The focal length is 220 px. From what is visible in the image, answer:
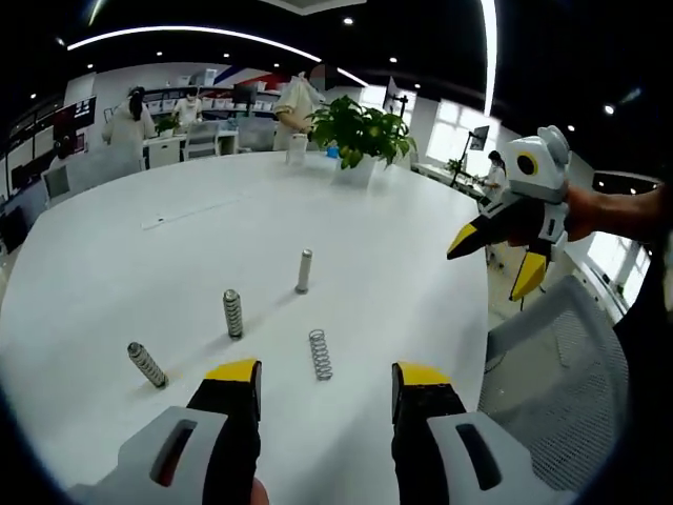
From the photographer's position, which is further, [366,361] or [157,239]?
[157,239]

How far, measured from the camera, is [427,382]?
0.079 meters

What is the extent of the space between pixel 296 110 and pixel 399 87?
5.013 meters

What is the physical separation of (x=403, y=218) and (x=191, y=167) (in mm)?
813

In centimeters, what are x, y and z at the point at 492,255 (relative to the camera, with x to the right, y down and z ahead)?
(257.4, -12.1, 287.5)

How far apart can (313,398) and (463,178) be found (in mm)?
3558

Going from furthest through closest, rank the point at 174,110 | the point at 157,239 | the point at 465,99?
the point at 465,99, the point at 174,110, the point at 157,239

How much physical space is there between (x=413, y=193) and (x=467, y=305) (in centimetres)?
76.0

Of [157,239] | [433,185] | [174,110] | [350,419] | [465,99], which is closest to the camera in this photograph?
[350,419]

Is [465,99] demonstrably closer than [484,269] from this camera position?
No

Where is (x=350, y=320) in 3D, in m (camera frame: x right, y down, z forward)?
(0.023, 0.067, 0.254)

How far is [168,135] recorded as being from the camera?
2175 millimetres

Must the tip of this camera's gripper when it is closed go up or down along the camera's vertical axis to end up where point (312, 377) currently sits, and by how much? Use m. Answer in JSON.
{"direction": "down", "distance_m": 0.047}

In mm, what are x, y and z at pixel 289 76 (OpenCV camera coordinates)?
(-1153, -5164, 4480)

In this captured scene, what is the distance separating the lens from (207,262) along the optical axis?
11.17 inches

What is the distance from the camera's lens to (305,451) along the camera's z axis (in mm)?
125

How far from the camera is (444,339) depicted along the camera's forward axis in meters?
0.251

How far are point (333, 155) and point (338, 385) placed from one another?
147.5 centimetres

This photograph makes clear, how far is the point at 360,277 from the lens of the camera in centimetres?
32.8

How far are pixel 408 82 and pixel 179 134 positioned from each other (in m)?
5.108

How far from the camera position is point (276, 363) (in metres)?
0.188

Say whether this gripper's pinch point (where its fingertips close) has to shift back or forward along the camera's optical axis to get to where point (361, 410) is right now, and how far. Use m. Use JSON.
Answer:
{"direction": "forward", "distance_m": 0.048}

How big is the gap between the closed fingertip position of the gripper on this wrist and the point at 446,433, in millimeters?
77

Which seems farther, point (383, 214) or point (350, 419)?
point (383, 214)

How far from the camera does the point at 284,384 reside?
0.173 meters

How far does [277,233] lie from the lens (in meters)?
0.390

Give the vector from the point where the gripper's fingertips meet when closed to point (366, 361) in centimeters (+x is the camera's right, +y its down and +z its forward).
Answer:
(3.2, 4.2, 9.5)
